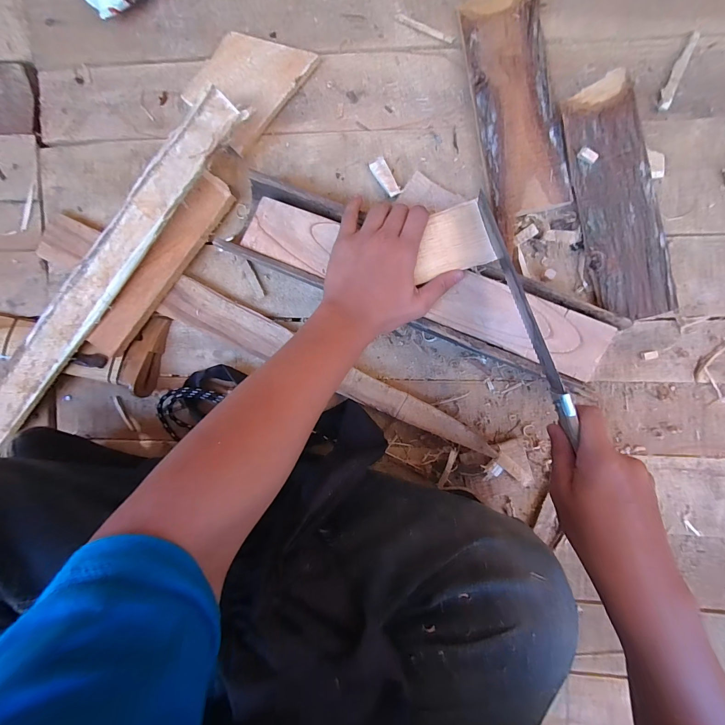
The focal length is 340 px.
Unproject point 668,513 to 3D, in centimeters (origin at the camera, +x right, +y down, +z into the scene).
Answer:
(35.3, 17.5, 39.1)

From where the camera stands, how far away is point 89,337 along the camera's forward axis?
399mm

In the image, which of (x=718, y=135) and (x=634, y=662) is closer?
(x=634, y=662)

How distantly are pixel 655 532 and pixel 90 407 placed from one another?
60.5 cm

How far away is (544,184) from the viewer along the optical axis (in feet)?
1.195

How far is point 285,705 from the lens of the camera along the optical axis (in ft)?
0.767

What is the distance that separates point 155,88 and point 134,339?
1.009 feet

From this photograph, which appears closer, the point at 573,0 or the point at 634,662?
the point at 634,662

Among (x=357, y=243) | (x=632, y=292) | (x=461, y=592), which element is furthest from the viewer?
(x=632, y=292)

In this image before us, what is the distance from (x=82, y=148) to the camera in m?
0.426

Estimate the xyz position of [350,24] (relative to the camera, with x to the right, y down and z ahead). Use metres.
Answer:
(-0.013, -0.389, 0.390)

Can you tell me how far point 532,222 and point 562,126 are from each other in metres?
0.098

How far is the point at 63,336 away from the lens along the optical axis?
39.1 cm

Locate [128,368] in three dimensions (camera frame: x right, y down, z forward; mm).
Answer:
(-285, 7, 413)

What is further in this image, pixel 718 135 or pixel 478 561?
pixel 718 135

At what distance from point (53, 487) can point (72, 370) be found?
7.95 inches

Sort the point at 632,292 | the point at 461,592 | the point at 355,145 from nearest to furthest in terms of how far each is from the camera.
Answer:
the point at 461,592
the point at 632,292
the point at 355,145

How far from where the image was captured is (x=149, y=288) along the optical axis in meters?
0.396

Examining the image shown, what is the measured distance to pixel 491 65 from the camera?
1.195ft

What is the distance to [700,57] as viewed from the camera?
14.52 inches

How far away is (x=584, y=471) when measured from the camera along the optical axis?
25.8cm

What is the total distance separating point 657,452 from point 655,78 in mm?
415

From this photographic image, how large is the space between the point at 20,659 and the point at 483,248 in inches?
15.16
